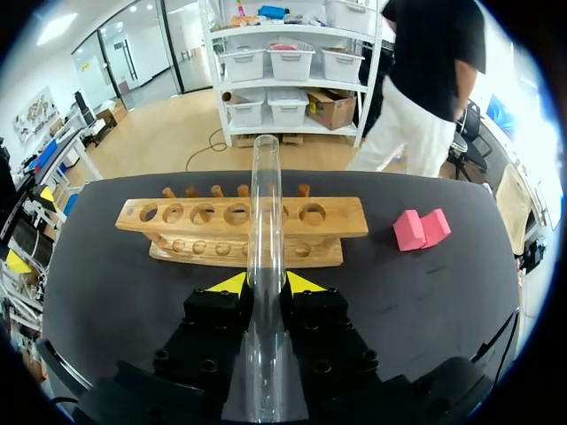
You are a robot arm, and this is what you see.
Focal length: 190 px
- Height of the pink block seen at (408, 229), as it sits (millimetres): 39
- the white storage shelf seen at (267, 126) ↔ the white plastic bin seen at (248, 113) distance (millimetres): 190
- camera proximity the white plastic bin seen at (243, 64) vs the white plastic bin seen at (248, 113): white plastic bin seen at (243, 64)
